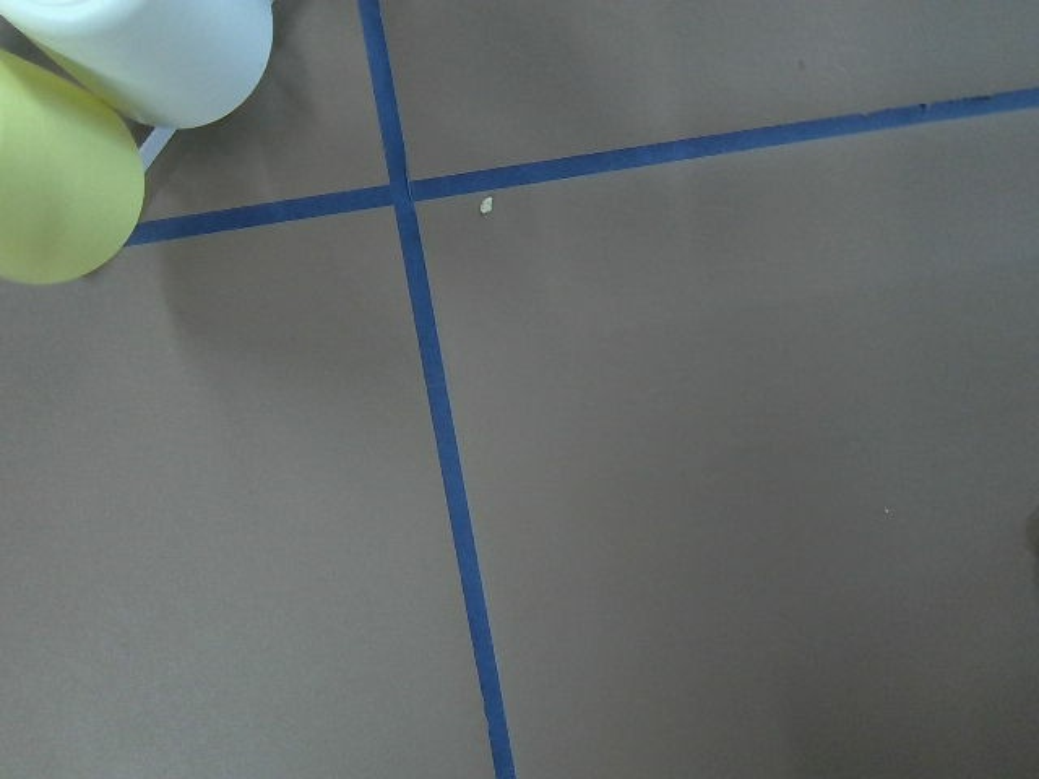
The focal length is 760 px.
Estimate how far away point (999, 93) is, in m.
0.385
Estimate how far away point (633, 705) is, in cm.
38.9
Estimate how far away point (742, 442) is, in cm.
38.5
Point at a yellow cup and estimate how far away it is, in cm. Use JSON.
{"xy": [70, 161], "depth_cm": 23.5}
